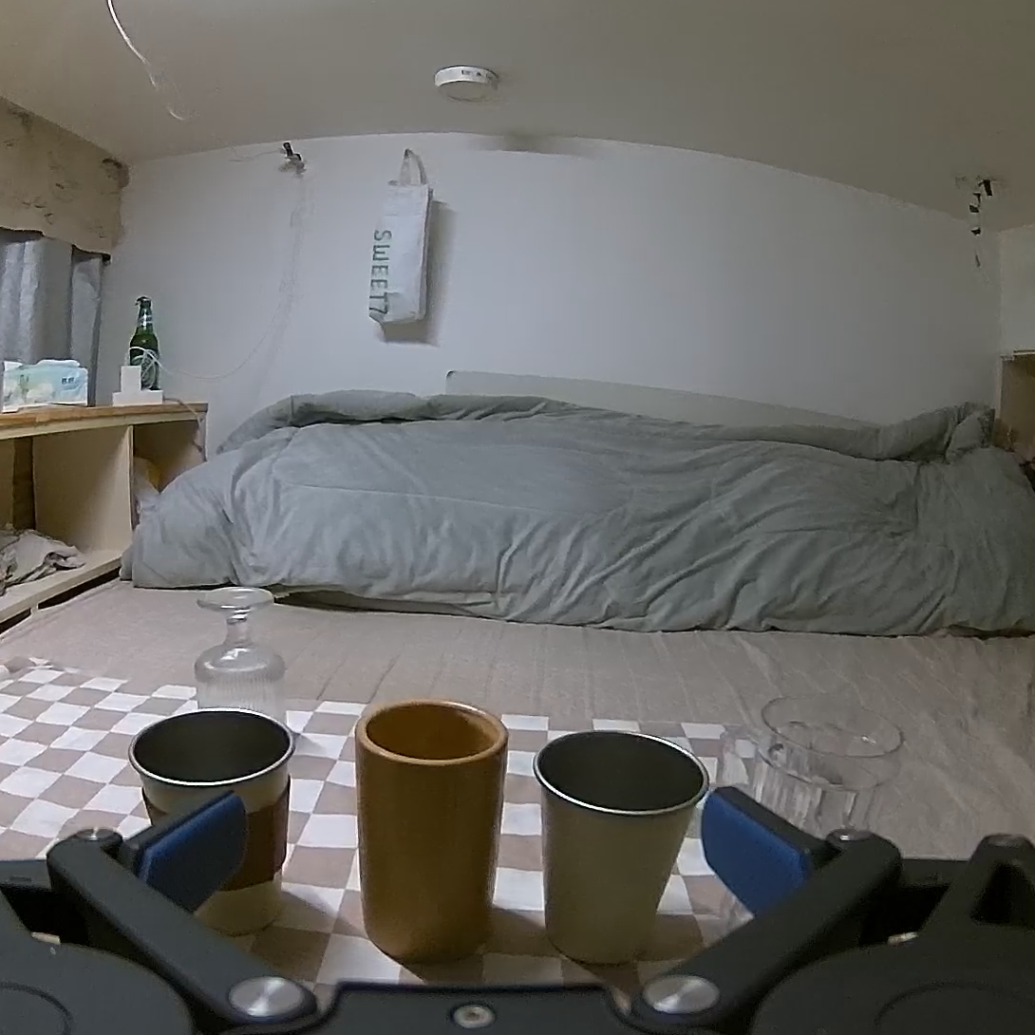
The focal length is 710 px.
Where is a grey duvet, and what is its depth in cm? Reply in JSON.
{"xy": [530, 510], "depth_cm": 121.4}
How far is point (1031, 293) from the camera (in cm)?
119.9
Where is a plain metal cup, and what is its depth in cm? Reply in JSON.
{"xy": [614, 861], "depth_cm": 30.8}
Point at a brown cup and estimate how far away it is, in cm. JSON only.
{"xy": [414, 762], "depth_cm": 29.8}
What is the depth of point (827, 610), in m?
1.15
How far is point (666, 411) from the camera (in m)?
1.47
